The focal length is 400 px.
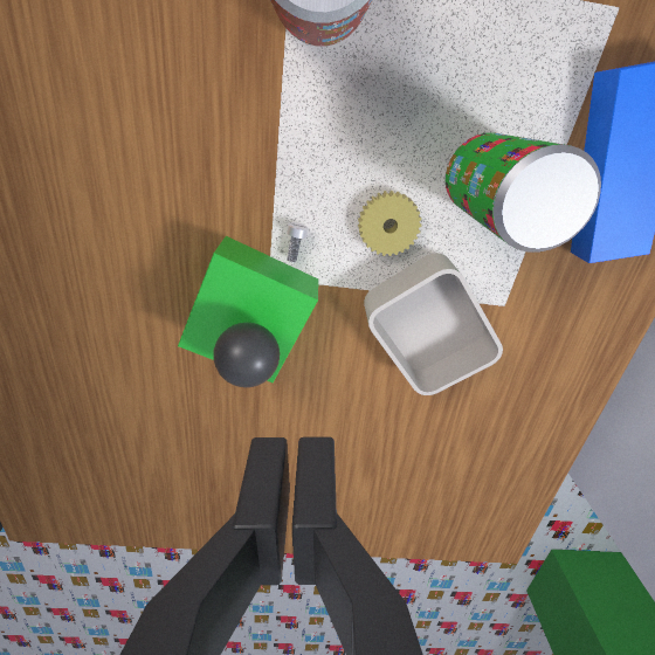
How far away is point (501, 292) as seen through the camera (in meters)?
0.41

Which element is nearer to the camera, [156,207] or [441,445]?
[156,207]

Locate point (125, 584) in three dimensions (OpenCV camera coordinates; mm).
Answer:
(-920, 1170, 1836)

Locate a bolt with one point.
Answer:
[295,241]

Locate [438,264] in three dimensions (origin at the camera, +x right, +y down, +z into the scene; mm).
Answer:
(100, -57, 366)

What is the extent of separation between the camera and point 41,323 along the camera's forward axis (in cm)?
42.3

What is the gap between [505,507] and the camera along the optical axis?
1.902ft

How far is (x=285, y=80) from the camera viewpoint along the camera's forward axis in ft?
1.05

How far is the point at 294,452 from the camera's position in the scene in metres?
0.52

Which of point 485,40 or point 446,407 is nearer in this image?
point 485,40

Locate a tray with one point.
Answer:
(432, 325)

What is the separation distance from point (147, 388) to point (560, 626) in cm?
203.0

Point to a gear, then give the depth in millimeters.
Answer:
[384,212], 357 millimeters

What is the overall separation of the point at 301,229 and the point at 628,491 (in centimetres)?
73.6

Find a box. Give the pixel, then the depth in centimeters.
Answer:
[249,298], 35.6 centimeters

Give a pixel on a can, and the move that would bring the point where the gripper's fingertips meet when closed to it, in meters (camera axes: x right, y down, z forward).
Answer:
(524,188), offset (0.131, -0.129, 0.116)

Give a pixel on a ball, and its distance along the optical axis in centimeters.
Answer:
(246, 354), 32.3 centimeters

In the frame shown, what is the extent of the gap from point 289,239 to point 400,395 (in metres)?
0.23

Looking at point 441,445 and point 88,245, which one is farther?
point 441,445

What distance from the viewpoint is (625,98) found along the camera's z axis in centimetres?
30.3

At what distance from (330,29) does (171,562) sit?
2055mm

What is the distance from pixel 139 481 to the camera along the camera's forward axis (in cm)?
54.1

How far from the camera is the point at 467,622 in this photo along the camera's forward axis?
6.737ft
